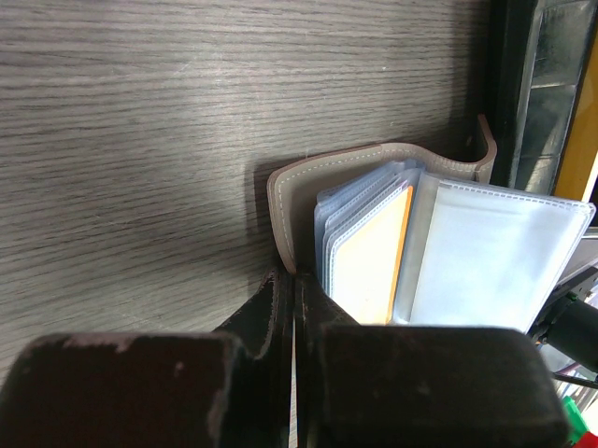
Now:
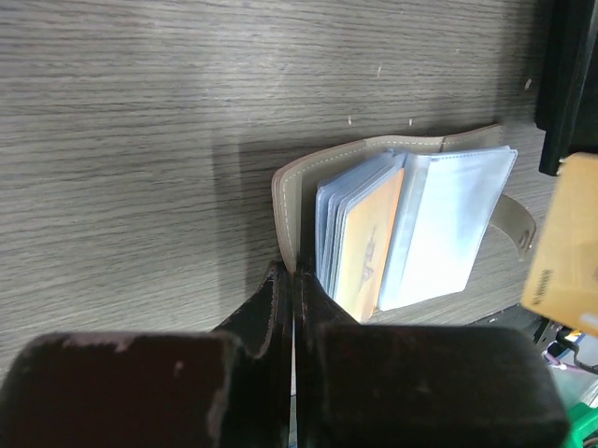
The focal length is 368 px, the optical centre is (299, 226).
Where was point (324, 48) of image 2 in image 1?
[238, 147]
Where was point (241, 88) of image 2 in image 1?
[141, 207]
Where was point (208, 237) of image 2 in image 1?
hidden
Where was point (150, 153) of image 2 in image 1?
[35, 295]
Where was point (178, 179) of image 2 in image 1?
[78, 312]
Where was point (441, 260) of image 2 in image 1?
hidden
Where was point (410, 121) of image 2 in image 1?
hidden
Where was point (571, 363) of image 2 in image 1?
hidden
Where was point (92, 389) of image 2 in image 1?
on the gripper
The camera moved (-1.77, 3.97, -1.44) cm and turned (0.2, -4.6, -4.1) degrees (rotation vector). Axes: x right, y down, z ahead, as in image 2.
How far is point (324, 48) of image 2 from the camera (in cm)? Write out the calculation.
Same point in image 1: (238, 147)
Lens distortion: small
Without the rotation = (238, 147) rotated by (-0.2, 4.6, 4.1) degrees = (274, 146)
Parallax in y = 146 - 48 = 98 px
Pixels from centre = 146 - 226 = -80 px
Depth = (focal length * move down - pixels from centre * move ahead) / parallax = (368 * 3.97 - (-80) * (-1.44)) / 98 = (1460.96 - 115.2) / 98 = 1345.76 / 98 = 13.7 cm
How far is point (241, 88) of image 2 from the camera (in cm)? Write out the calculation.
Same point in image 1: (141, 207)
Lens distortion: small
Without the rotation = (141, 207) rotated by (-0.2, 4.6, 4.1) degrees = (177, 199)
Parallax in y = 199 - 88 = 111 px
Pixels from centre = 199 - 226 = -27 px
Depth = (focal length * move down - pixels from centre * move ahead) / parallax = (368 * 3.97 - (-27) * (-1.44)) / 111 = (1460.96 - 38.88) / 111 = 1422.08 / 111 = 12.8 cm
